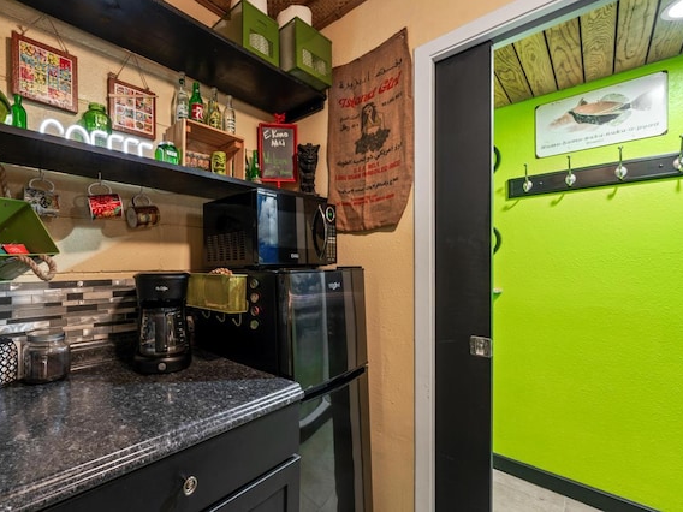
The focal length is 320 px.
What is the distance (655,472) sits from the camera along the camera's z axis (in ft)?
5.30

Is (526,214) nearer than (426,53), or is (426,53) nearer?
(426,53)

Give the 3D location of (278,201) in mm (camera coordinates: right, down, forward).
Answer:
(-244, -210, 1215)

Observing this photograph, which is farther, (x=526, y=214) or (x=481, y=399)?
(x=526, y=214)

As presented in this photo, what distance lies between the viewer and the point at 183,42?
3.87ft

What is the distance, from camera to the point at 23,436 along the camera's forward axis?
2.05 ft

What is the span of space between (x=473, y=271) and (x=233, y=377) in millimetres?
904

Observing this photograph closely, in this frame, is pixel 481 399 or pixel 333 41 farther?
pixel 333 41

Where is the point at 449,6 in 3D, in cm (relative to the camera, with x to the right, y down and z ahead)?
(42, -97, 125)

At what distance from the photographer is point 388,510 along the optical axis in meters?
1.38

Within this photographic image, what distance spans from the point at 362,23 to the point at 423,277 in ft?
4.04

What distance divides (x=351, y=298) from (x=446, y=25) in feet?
3.72

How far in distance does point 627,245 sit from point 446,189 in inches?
48.4

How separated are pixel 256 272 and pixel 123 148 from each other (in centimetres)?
72

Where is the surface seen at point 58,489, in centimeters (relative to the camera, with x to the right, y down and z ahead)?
(-45, 37, 50)

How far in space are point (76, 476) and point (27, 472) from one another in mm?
78

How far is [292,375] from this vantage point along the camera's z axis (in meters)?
1.02

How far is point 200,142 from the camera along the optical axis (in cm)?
141

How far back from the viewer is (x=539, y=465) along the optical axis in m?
1.94

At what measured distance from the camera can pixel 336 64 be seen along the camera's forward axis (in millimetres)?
1601

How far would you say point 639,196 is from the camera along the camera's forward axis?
5.64ft

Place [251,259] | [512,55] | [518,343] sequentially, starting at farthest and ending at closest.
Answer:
[518,343] > [512,55] > [251,259]

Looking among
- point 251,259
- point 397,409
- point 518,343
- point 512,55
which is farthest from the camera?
point 518,343
